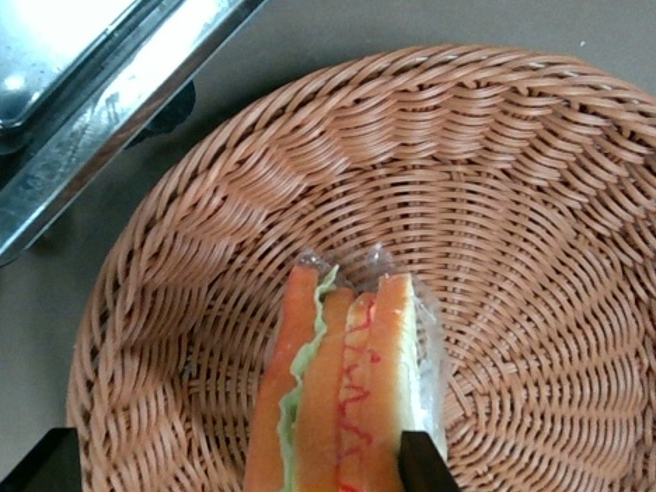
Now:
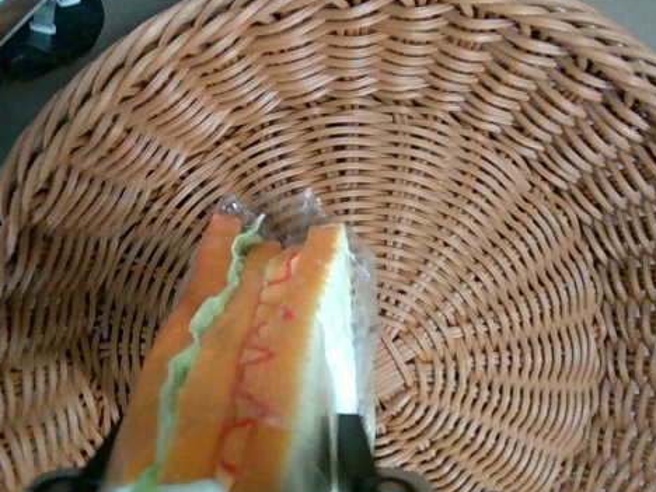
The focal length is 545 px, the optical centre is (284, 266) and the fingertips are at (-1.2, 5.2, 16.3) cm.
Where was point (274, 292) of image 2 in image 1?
[357, 337]
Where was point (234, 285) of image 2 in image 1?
[323, 332]
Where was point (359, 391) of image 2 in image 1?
[435, 423]
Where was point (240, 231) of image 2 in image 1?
[318, 281]
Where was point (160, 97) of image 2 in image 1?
[253, 170]
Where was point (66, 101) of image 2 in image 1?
[177, 178]
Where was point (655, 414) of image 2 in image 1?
out of view
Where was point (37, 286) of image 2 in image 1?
[144, 334]
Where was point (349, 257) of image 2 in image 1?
[417, 303]
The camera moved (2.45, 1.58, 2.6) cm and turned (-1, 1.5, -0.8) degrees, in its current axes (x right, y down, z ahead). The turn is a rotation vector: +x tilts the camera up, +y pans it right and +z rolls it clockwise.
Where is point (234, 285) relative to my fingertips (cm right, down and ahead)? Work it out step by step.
Same point in image 1: (323, 332)
Lens distortion: small
Without the rotation = (323, 332) rotated by (1, -1.5, 0.8) degrees = (308, 323)
Parallax in x = 308 − 234 = 74 px
Pixels from centre = 308 − 284 = 24 px
Depth = (focal length × move right − pixels from centre × move ahead) ÷ parallax = (545 × 2.45 − 24 × 2.6) ÷ 74 = (1335.25 − 62.4) ÷ 74 = 1272.85 ÷ 74 = 17.2 cm
Right of the camera = (x − centre x) × depth ÷ focal length = (234 − 284) × 17.2 ÷ 545 = -1.6 cm
Down from the camera = (y − centre y) × depth ÷ focal length = (285 − 266) × 17.2 ÷ 545 = 0.6 cm
Offset = (right, down, depth) − fingertips = (-1.6, 0.6, 17.2) − (-1.2, 5.2, 16.3) = (-0.4, -4.6, 0.9) cm
Between the fingers? no
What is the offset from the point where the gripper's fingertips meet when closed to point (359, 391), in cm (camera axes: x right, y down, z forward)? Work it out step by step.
Same point in image 1: (435, 423)
Lens distortion: small
Without the rotation = (435, 423) rotated by (1, -1.5, 0.8) degrees = (417, 414)
Parallax in x = 417 − 359 = 58 px
Pixels from centre = 417 − 284 = 133 px
Depth = (focal length × move right − pixels from centre × move ahead) ÷ parallax = (545 × 2.45 − 133 × 2.6) ÷ 58 = (1335.25 − 345.8) ÷ 58 = 989.45 ÷ 58 = 17.1 cm
Right of the camera = (x − centre x) × depth ÷ focal length = (359 − 284) × 17.1 ÷ 545 = 2.4 cm
Down from the camera = (y − centre y) × depth ÷ focal length = (391 − 266) × 17.1 ÷ 545 = 3.9 cm
Offset = (right, down, depth) − fingertips = (2.4, 3.9, 17.1) − (-1.2, 5.2, 16.3) = (3.6, -1.3, 0.8) cm
Between the fingers? maybe
